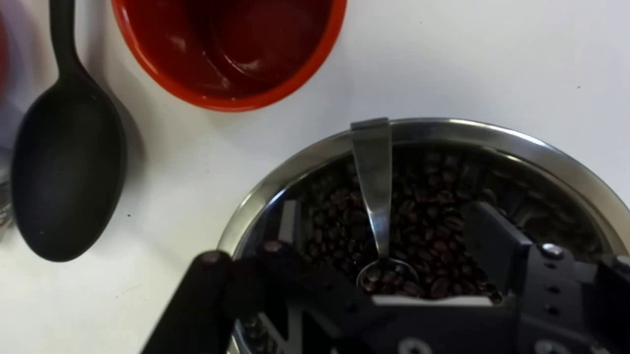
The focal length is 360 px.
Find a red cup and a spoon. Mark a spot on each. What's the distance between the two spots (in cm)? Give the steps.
Red cup: at (230, 52), depth ≈ 21.7 cm
Spoon: at (69, 163), depth ≈ 22.5 cm
Offset across the image ≈ 12.2 cm
Depth offset = 22.5 - 21.7 = 0.8 cm
Straight-line distance = √(offset across the image² + depth offset²) = √(12.2² + 0.8²) = 12.2 cm
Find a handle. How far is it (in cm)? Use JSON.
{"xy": [60, 44], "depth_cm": 21.0}
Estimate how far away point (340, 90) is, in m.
0.22
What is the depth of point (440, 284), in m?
0.21
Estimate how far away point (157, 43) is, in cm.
16.0
